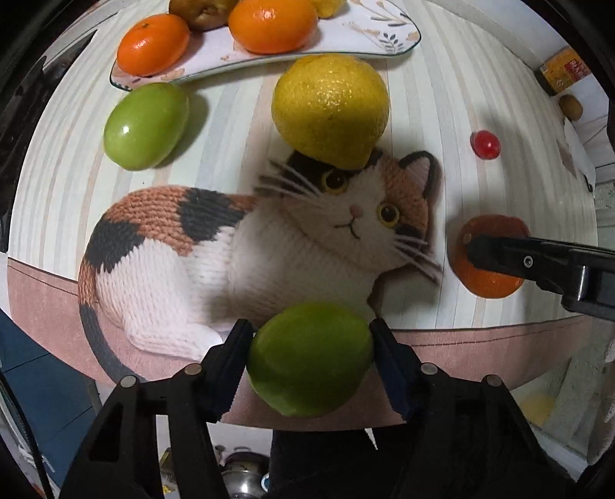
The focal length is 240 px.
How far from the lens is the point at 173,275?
5.06 inches

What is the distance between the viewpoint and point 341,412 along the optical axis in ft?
0.450

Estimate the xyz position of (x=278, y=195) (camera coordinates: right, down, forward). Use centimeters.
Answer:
(-1.8, -3.8, 13.4)

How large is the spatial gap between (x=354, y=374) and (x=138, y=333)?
14.1 cm

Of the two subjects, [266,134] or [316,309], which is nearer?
[316,309]

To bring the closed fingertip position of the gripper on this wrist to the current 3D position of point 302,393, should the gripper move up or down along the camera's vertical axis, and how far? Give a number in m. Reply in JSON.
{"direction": "down", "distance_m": 0.019}

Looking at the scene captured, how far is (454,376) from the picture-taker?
14.5 centimetres

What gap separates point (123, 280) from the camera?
0.410 feet

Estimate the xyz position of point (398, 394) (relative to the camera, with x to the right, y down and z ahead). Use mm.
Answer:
(32, 49, 72)

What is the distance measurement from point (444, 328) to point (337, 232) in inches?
4.07

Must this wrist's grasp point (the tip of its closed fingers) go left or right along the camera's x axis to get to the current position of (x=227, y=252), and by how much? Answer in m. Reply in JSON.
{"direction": "left", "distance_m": 0.047}

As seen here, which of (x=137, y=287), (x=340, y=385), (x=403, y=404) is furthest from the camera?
(x=137, y=287)

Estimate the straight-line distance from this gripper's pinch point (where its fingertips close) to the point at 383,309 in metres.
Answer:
0.047

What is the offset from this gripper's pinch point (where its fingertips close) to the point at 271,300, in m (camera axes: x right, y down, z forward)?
(-0.022, -0.012, 0.003)

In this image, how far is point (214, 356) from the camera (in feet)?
0.275

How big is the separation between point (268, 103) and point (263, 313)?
5.45 inches

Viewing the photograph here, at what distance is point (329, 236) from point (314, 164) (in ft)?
0.149

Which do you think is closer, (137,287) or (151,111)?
(151,111)

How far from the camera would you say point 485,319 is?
0.147 meters

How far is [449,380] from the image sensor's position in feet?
0.209

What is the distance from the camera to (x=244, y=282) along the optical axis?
0.132 m

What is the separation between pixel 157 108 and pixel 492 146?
23.1cm

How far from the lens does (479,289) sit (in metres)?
0.113

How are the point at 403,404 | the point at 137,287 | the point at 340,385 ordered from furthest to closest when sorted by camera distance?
the point at 137,287 → the point at 340,385 → the point at 403,404

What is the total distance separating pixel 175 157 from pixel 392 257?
15.6 cm

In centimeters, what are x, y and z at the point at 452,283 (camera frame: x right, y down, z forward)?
(10.1, 1.6, 14.4)
